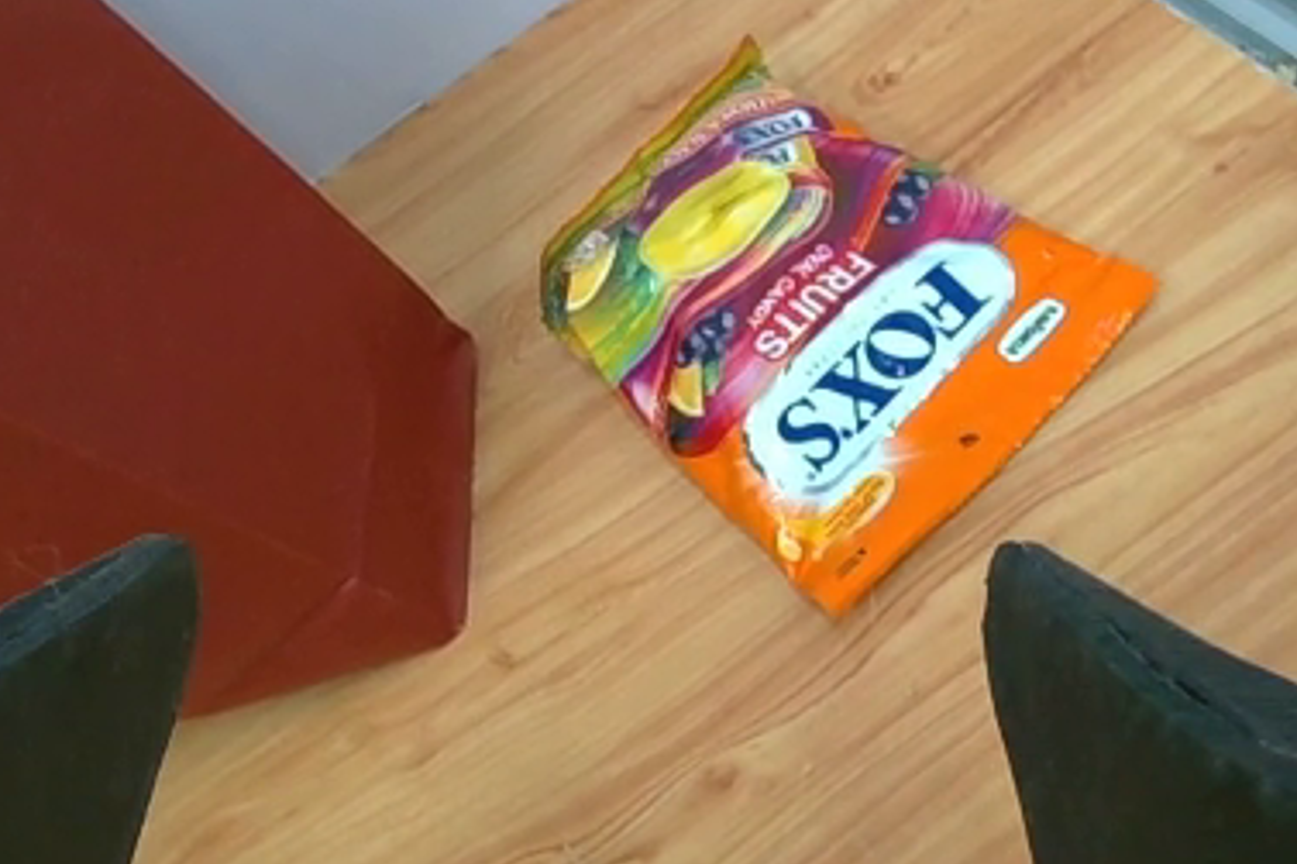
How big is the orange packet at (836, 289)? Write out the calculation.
Real size ≈ 12.3 cm
Edges: (675, 455), (947, 177)
Size in pixels = √((947 − 675)² + (455 − 177)²) = 389 px
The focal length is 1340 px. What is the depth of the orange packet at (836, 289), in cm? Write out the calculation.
Depth = focal length × real size / size in pixels = 1340 × 12.3 / 389 = 42.4 cm
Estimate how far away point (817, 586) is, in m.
0.371
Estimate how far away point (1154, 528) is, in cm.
35.7
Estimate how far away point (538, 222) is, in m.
0.514
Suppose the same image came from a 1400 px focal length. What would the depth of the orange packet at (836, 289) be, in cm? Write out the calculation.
Depth = focal length × real size / size in pixels = 1400 × 12.3 / 389 = 44.3 cm
